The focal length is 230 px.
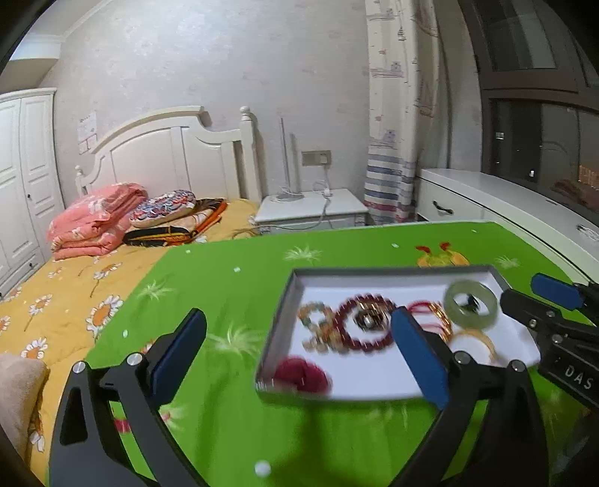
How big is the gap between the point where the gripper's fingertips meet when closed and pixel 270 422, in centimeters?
11.2

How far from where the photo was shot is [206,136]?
3.877 feet

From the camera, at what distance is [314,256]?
1.250ft

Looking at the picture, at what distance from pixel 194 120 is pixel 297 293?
131.9cm

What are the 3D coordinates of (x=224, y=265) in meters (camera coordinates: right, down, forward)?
(-0.126, 0.033, 0.378)

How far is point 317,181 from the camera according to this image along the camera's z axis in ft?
4.49

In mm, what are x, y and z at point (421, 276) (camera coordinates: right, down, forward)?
(160, 39, 270)

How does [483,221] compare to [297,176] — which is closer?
[483,221]

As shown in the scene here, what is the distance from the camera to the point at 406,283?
0.905 feet

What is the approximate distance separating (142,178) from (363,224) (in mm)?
1421

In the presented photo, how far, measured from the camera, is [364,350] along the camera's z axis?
20.1 centimetres

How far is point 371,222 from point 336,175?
1.347 ft

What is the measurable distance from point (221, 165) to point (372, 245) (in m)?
1.16

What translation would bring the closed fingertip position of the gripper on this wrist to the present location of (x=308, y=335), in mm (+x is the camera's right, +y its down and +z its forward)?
(10, 59, 100)

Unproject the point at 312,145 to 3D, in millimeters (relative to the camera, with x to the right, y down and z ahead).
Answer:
(77, -593, 1269)

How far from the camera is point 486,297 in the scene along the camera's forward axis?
214mm

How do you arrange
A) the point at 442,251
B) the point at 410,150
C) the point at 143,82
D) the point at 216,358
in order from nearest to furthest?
the point at 216,358 < the point at 442,251 < the point at 410,150 < the point at 143,82

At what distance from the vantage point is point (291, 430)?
0.458 feet

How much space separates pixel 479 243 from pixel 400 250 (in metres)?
0.19

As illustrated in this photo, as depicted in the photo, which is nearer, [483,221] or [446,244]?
[446,244]

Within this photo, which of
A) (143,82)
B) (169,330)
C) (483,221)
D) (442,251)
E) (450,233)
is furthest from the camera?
(143,82)

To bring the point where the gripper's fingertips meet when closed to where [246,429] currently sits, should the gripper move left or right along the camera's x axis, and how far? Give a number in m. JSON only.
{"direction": "left", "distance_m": 0.043}

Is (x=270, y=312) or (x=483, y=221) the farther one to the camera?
(x=483, y=221)

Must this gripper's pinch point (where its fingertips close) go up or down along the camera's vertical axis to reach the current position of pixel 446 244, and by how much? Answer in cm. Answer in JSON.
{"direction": "up", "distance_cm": 3.9}

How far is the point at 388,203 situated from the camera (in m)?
1.04

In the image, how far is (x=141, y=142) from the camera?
3.746ft

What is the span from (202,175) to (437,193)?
1261 millimetres
